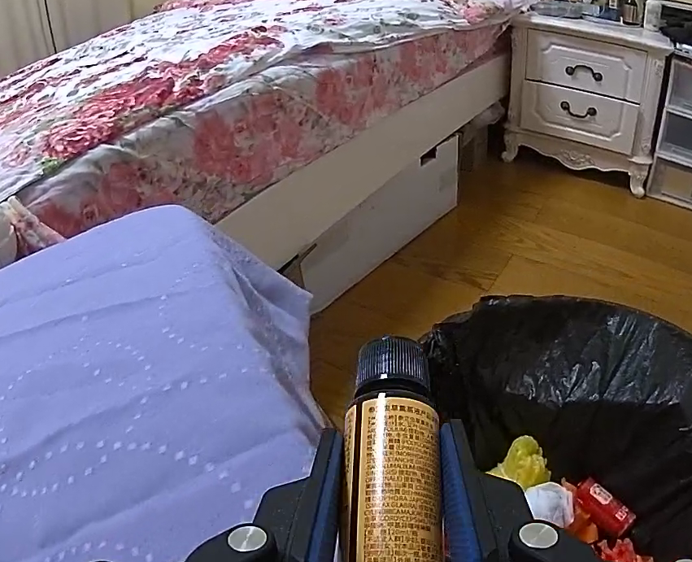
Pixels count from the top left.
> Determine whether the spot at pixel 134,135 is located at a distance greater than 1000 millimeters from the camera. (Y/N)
N
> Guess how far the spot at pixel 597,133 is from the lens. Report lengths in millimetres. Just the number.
1479
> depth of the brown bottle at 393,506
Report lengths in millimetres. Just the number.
95
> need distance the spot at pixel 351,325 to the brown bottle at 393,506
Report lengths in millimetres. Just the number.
1067
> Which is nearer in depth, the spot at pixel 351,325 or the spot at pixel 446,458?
spot at pixel 446,458
